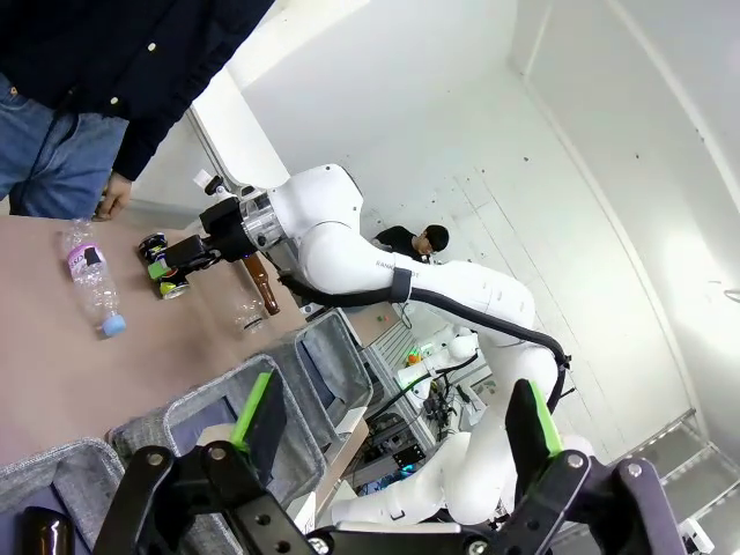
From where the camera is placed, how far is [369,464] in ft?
4.163

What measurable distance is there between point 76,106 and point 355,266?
498 millimetres

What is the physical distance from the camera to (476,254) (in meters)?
2.450

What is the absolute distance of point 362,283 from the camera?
1.672 feet

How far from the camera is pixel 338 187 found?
1.867ft

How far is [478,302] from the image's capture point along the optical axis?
523 mm

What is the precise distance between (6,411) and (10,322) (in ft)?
0.410

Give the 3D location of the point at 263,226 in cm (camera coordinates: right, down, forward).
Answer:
(-13.6, -8.4, 56.9)

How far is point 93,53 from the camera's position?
43.7 centimetres

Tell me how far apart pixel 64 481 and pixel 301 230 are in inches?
16.72

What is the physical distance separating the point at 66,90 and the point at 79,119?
72 millimetres

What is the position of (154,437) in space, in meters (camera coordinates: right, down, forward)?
(-0.209, 0.153, 0.371)

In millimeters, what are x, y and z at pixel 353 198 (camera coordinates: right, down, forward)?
(-10, -123, 575)

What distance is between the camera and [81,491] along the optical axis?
0.292 m

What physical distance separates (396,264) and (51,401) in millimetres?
452

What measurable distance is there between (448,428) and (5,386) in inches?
46.35

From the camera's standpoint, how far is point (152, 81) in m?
0.546

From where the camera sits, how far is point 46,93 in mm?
440
